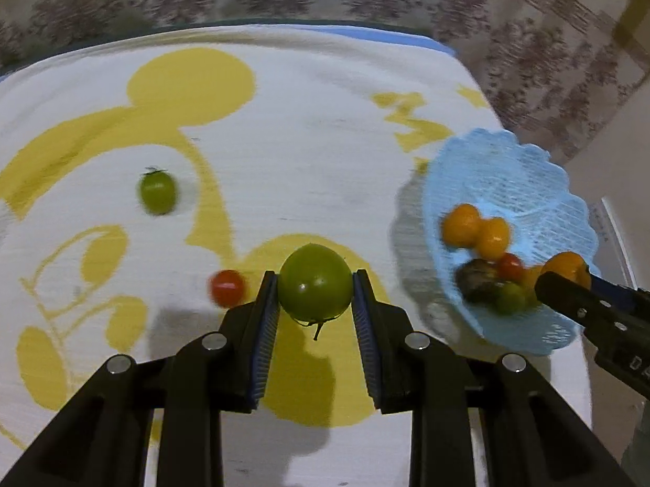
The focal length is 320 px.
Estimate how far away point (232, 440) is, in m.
0.179
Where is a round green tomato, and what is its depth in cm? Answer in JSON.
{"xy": [314, 278], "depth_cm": 11.0}
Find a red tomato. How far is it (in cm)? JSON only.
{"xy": [227, 286], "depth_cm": 21.6}
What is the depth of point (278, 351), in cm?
21.8
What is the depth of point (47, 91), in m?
0.290
